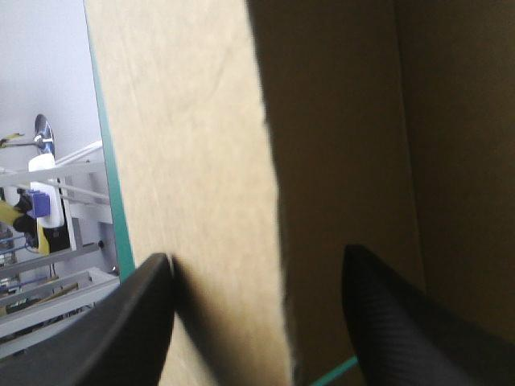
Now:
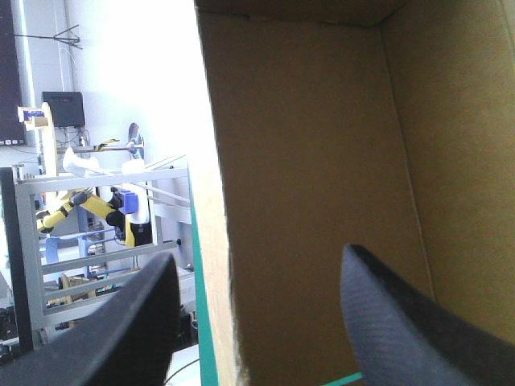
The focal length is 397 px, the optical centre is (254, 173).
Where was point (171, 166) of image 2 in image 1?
[87, 160]
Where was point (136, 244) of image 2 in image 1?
[51, 251]
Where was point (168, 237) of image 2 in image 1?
[88, 240]
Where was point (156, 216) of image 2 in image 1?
[73, 218]
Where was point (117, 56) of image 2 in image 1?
[16, 40]
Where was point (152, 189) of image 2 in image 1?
[66, 187]
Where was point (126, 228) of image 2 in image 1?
[39, 234]
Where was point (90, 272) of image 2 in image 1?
[0, 286]
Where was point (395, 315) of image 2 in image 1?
on the gripper
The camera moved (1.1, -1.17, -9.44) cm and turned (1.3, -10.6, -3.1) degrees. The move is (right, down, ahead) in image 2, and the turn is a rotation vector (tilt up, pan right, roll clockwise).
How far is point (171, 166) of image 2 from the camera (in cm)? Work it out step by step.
Match in image 1: (87, 160)
Lens distortion: small
Corrected for the turn = (87, 160) rotated by (-1.3, 10.6, 3.1) degrees = (169, 163)
Parallax in y = 163 - 166 = -3 px, too small to triangulate
Depth by eye ≈ 253.3 cm
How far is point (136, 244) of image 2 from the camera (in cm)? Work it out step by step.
Match in image 1: (51, 251)
Lens distortion: small
Corrected for the turn = (51, 251) rotated by (-1.3, 10.6, 3.1) degrees = (132, 246)
Parallax in x = 132 - 136 = -4 px, too small to triangulate
Depth by eye ≈ 297.6 cm
